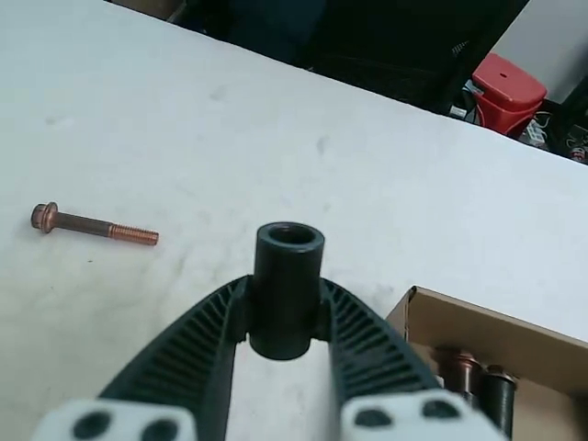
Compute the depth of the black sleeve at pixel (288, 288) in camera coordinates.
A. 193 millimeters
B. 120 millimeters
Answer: B
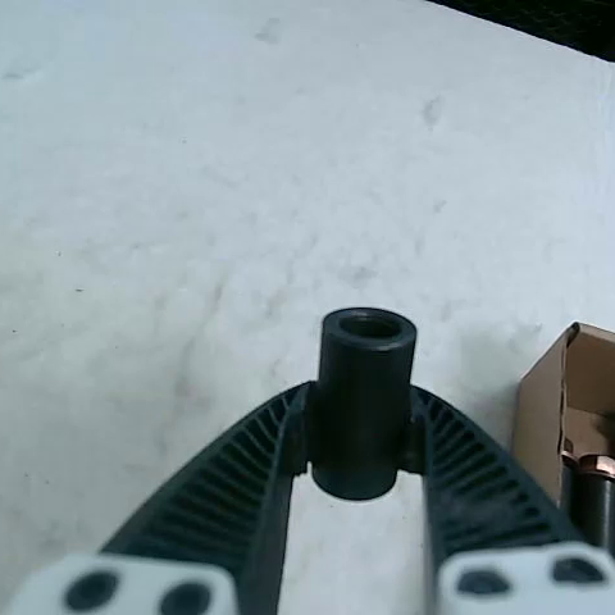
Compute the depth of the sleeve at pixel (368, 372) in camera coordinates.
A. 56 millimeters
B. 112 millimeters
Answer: B
